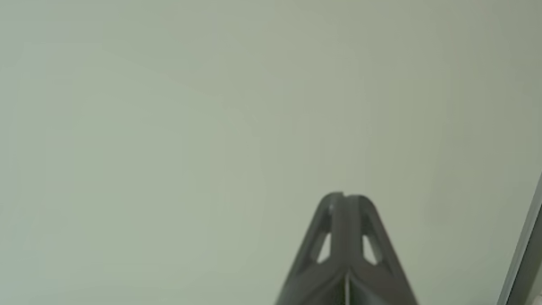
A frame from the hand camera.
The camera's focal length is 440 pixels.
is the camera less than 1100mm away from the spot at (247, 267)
Yes.
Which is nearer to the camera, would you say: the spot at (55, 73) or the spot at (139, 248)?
The spot at (55, 73).
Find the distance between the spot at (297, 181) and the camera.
Approximately 720mm.
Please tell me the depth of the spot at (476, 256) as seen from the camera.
Approximately 784mm.
